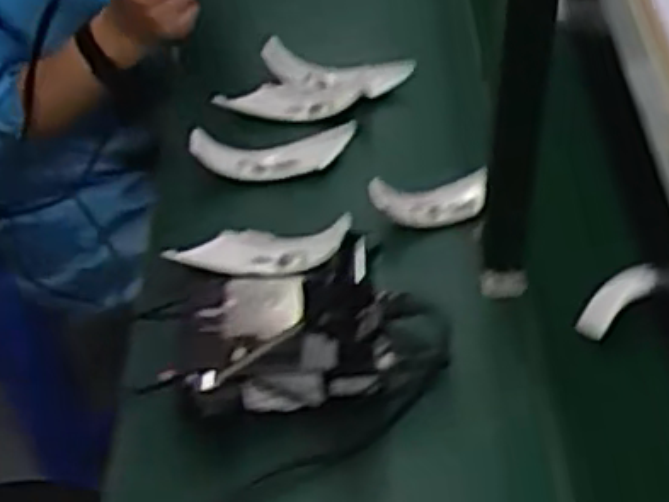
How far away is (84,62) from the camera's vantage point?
3.652 ft

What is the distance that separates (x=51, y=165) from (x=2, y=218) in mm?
95

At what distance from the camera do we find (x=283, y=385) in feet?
2.778

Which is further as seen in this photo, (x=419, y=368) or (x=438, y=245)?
(x=438, y=245)

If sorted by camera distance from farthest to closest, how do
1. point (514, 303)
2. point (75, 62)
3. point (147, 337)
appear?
point (75, 62) > point (514, 303) > point (147, 337)

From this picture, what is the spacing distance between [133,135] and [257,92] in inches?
7.47

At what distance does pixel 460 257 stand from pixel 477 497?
0.316 metres

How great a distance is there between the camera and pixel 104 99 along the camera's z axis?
111.9 cm

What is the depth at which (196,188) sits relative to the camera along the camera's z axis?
111.7 cm

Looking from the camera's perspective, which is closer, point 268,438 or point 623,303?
point 268,438

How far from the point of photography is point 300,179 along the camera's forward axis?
43.61 inches

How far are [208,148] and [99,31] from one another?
0.170 meters

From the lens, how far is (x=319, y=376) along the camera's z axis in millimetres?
844

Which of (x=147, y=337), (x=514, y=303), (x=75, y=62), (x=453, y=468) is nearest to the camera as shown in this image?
(x=453, y=468)

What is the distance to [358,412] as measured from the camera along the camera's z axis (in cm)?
86.7

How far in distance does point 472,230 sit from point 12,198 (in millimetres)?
596

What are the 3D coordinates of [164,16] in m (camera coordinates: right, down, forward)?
(-0.174, -0.245, 1.058)

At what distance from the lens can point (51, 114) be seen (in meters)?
1.135

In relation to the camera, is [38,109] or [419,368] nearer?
[419,368]

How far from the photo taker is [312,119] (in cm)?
118.1

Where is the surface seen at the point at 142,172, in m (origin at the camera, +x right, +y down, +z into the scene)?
(-0.242, -0.099, 1.293)

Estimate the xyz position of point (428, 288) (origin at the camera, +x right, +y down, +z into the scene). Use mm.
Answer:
(102, 41, 1025)

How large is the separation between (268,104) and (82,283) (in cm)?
35.3
